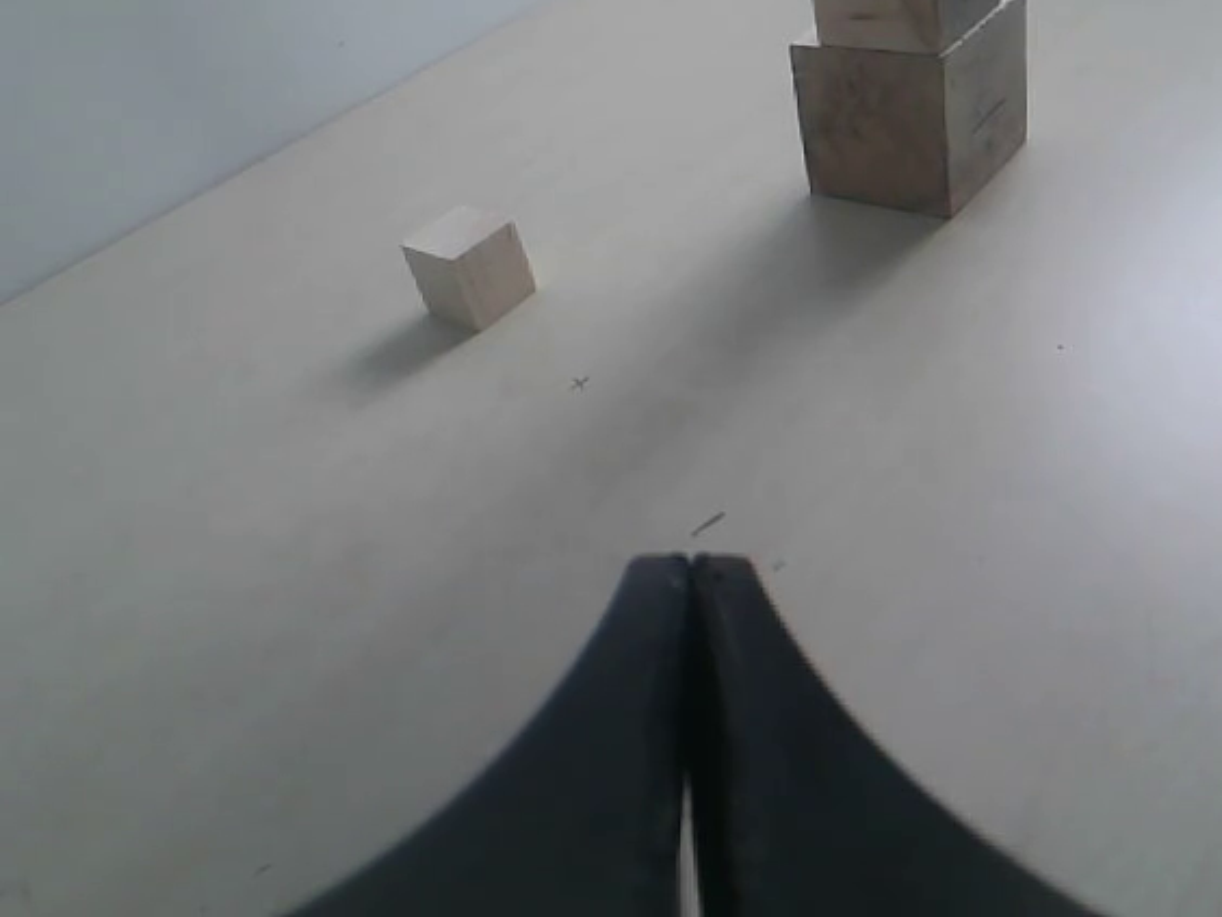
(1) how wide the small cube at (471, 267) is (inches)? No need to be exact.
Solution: roughly 2 in
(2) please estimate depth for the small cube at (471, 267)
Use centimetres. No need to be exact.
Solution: roughly 46 cm
